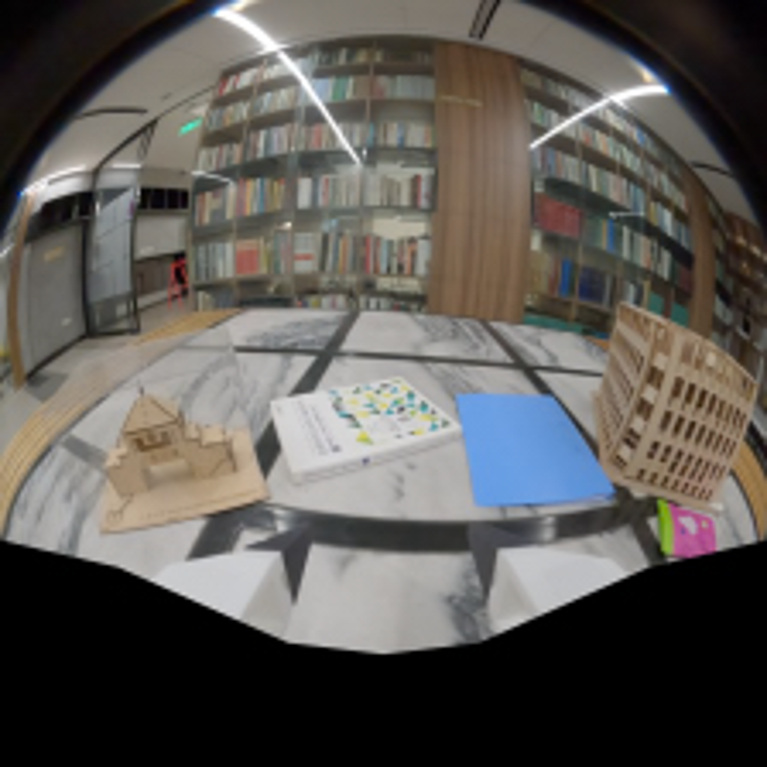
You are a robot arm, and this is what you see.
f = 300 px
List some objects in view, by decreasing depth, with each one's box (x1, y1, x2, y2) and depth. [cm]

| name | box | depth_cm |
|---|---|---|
| white book | [294, 233, 318, 274] | 194.2 |
| white book | [414, 236, 431, 277] | 191.9 |
| white book | [271, 377, 462, 483] | 46.9 |
| blue folder | [455, 394, 613, 507] | 45.1 |

